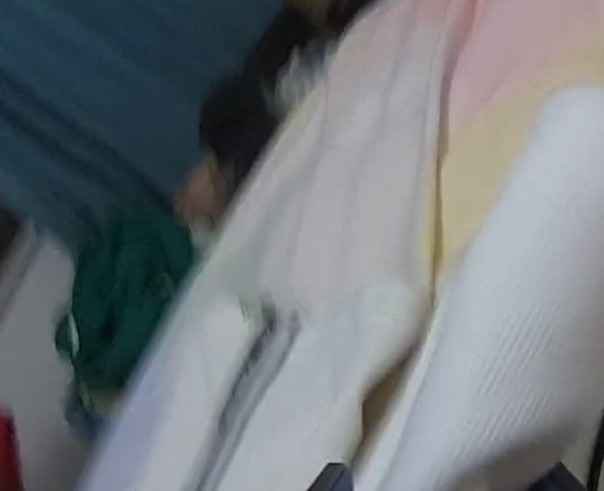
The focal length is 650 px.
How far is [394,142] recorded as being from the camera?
18.10 inches

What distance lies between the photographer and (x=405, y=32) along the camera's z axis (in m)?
0.574

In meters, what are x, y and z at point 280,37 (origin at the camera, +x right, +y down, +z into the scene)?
(-0.081, -0.608, 1.853)

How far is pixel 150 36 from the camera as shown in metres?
1.829

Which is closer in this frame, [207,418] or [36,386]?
[207,418]

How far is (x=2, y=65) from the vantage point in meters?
1.644

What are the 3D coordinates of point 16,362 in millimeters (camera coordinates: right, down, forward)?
(-838, 303, 1742)

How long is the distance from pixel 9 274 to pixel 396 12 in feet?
4.882

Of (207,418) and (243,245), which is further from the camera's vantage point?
(243,245)

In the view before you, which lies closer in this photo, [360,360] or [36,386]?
[360,360]

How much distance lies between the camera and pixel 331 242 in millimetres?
454

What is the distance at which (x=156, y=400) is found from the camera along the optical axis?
0.541m

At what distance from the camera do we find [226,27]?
1.906 metres

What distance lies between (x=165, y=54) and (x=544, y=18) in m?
1.617

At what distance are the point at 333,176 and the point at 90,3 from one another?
155.2 cm

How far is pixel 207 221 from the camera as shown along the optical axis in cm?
153.0

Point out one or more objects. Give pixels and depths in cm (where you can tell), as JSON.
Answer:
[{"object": "trouser leg", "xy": [568, 271]}, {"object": "trousers", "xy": [251, 395], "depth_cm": 42.6}]

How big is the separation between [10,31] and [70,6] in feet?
0.621
